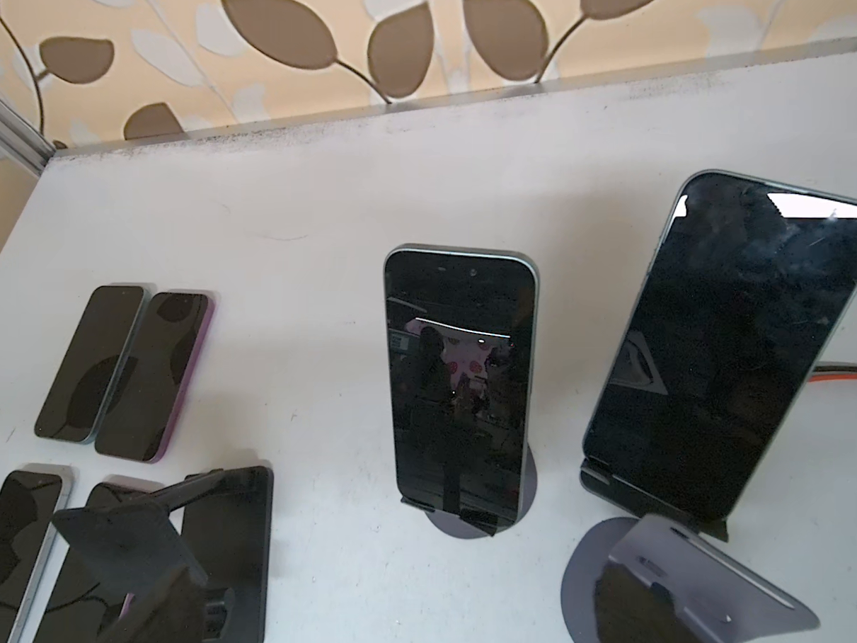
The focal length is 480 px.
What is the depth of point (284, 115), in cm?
53.4
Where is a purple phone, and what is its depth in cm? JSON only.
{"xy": [166, 340], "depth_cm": 44.6}
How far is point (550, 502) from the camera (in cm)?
31.0
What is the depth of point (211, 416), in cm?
40.8
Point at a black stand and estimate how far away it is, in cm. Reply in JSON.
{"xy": [124, 538], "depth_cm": 26.1}
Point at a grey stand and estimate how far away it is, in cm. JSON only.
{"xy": [732, 609], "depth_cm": 18.5}
